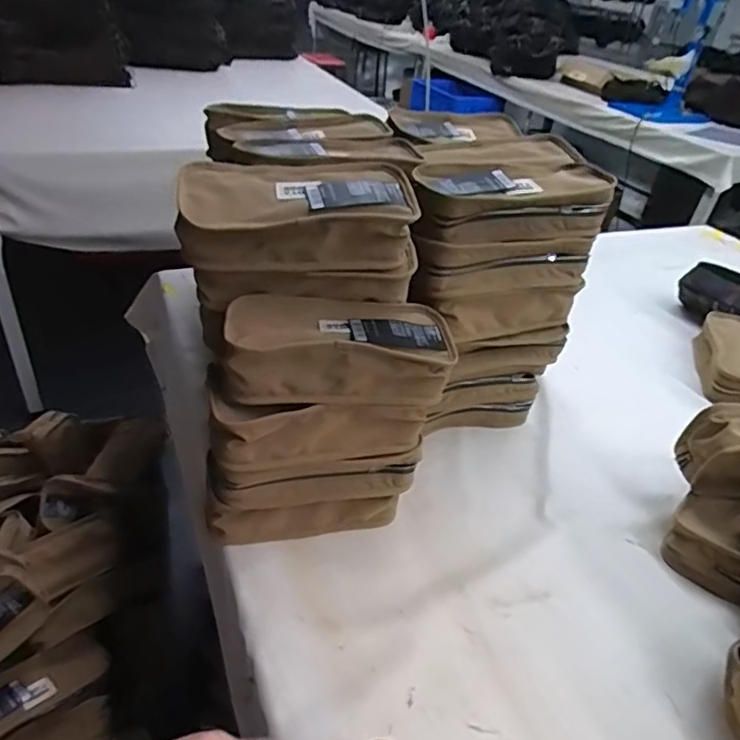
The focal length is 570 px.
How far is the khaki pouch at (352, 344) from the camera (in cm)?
48.9
